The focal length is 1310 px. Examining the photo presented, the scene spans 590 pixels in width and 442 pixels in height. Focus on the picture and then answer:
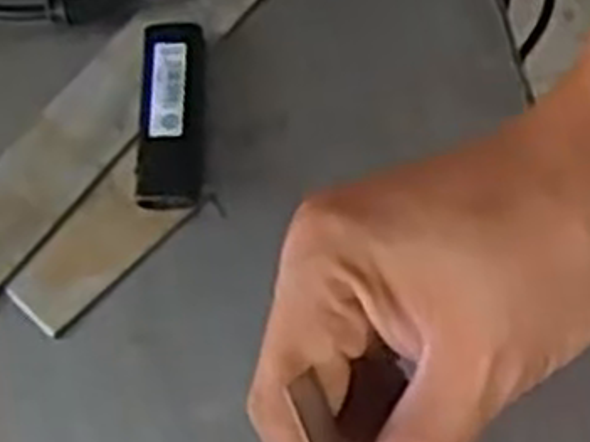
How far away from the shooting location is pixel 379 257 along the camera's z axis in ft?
1.071

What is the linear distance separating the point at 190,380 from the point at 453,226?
0.178 m

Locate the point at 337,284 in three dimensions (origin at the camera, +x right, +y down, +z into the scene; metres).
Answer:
(0.011, 0.016, 0.330)

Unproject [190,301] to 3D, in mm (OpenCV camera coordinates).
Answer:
(-38, 30, 483)

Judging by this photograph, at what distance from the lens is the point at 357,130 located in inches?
20.44

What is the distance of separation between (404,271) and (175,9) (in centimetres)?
25.4

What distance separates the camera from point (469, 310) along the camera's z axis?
326 millimetres

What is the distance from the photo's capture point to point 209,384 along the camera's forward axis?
0.471 metres

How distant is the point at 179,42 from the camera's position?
524mm

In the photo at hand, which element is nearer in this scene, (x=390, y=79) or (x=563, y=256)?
(x=563, y=256)

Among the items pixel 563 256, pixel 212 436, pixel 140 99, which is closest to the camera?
pixel 563 256

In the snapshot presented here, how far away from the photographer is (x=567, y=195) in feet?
1.068

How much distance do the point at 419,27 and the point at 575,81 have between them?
205mm

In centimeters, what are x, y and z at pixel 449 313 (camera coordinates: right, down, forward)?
(3.9, 2.3, 32.9)

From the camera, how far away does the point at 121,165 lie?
51.2cm

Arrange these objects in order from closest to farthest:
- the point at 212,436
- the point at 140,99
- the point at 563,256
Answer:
the point at 563,256 < the point at 212,436 < the point at 140,99

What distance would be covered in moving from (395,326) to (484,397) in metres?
0.029

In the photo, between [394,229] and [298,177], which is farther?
[298,177]

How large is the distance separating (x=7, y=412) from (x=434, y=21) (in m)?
0.231

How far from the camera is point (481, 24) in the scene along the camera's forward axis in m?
0.541

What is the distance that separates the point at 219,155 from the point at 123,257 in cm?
5.5

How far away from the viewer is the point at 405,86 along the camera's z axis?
528 mm
